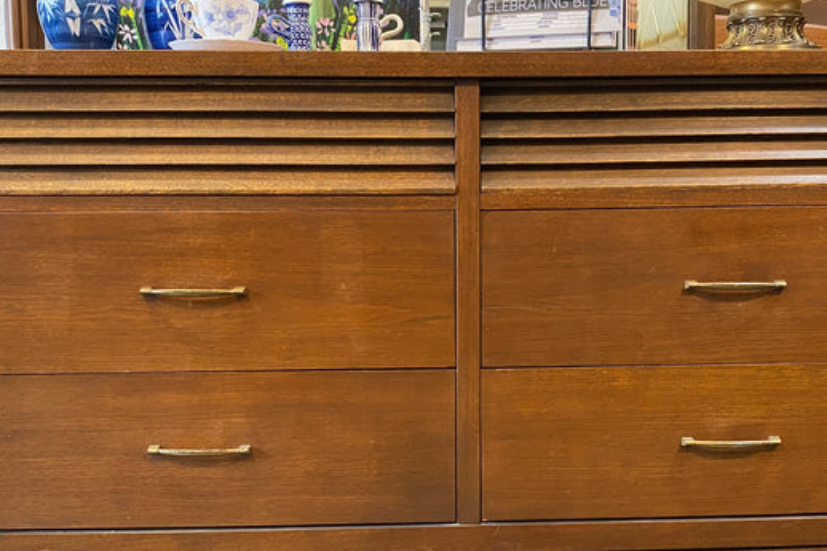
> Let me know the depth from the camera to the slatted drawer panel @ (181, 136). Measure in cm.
approx. 133.9 cm
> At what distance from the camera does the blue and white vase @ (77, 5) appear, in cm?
approx. 143.2 cm
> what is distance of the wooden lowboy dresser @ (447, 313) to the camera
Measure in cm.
approx. 137.2 cm
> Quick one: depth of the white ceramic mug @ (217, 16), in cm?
approx. 148.5 cm
